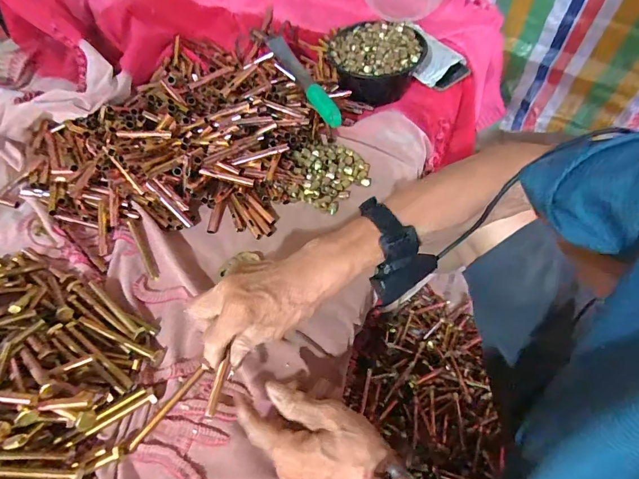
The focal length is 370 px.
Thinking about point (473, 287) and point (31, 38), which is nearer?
point (473, 287)

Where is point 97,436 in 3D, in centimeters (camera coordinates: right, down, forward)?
(-22.2, 19.7, 37.3)

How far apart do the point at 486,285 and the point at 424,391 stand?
310 millimetres

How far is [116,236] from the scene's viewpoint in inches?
20.46

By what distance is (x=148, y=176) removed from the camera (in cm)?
51.0

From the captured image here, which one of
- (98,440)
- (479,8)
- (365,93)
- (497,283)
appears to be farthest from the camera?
(479,8)

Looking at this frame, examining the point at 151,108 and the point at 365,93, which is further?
the point at 365,93

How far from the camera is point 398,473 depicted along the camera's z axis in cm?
29.5

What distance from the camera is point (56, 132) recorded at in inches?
23.38

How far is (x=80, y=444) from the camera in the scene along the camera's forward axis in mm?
364

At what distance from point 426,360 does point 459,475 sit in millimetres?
217

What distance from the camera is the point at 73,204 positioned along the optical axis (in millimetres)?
534

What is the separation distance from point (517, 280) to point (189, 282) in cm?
41.7

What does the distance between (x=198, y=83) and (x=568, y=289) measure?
59.6cm

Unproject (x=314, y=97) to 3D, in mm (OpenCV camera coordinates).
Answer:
(-9, -227, 595)

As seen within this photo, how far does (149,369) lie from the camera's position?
0.409 meters

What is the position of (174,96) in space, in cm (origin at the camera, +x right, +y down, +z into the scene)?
(-22.5, -22.3, 58.0)

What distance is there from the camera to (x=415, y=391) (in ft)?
2.284

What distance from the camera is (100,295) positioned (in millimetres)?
450

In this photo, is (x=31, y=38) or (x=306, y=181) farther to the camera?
(x=31, y=38)

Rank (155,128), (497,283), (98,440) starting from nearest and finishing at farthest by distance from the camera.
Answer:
(98,440) → (497,283) → (155,128)

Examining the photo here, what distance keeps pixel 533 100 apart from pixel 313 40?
21.43 inches

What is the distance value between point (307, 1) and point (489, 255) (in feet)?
2.319
